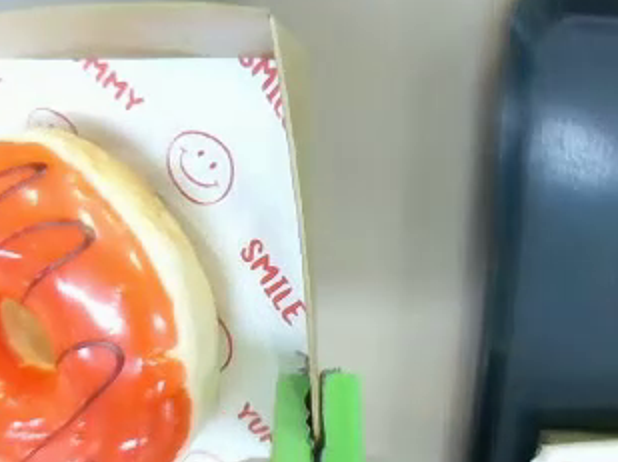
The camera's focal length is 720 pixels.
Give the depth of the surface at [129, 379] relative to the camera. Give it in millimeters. 156 millimeters or so.
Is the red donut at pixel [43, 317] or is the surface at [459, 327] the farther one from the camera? The surface at [459, 327] is more distant.
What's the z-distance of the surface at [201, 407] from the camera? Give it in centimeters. It's roughly 16.8 centimeters from the lens.
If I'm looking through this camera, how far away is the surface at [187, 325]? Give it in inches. 6.2 inches from the camera.
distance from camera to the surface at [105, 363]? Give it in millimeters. Estimated at 156 millimeters.
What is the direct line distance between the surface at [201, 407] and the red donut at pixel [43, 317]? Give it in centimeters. My estimate is 4.3 centimeters.
